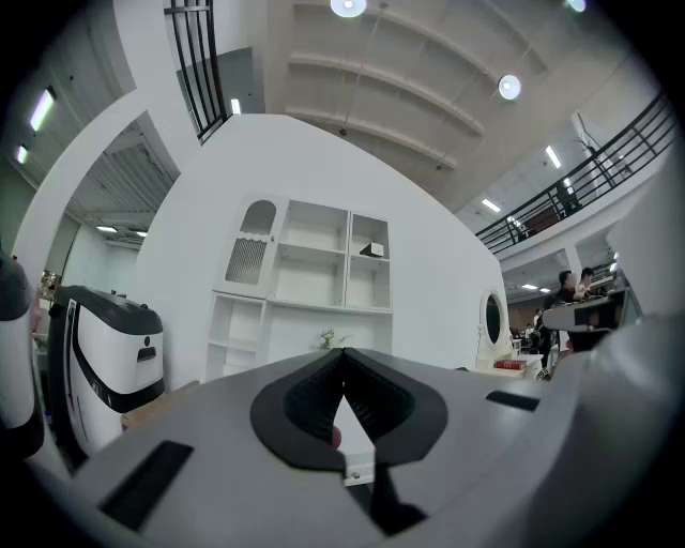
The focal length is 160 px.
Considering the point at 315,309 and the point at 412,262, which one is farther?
the point at 412,262

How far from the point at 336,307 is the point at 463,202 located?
6074mm

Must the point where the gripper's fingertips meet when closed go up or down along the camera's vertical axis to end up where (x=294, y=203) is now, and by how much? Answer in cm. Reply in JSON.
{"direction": "up", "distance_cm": 49.8}

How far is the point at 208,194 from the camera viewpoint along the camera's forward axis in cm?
105.4

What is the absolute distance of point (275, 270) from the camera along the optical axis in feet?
2.92

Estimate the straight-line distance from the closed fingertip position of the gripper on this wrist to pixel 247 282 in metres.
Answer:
0.79

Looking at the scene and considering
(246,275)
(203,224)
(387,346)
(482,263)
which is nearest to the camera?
(246,275)

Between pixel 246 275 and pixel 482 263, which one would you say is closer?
pixel 246 275

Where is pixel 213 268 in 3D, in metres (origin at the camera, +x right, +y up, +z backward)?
(-0.849, 0.029, -0.919)

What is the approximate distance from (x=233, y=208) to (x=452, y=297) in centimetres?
201.7

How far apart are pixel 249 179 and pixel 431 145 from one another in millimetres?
5415

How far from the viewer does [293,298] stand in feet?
3.34

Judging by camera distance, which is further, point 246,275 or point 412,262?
point 412,262

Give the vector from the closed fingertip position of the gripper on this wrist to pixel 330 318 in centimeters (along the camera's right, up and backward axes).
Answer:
(-7.8, -24.9, -92.8)

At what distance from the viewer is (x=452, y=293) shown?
1.34 m

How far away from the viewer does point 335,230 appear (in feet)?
4.04

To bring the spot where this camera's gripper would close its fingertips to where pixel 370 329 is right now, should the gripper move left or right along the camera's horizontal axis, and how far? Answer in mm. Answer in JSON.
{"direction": "right", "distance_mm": 200}

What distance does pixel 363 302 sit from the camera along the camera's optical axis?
1119mm

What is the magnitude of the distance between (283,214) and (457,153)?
6.10 metres

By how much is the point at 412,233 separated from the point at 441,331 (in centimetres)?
90.4

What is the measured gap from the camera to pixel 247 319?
0.90 meters

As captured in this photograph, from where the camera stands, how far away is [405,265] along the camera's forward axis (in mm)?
1280

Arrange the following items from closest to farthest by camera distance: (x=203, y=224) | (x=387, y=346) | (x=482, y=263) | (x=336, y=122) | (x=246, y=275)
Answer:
(x=246, y=275), (x=387, y=346), (x=203, y=224), (x=482, y=263), (x=336, y=122)

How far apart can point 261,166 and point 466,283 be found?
2314mm

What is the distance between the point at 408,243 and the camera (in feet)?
4.48

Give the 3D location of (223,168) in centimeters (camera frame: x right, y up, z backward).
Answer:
(-109.9, 97.3, -116.1)

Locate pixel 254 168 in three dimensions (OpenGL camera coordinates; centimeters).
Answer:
(-79.2, 95.3, -122.9)
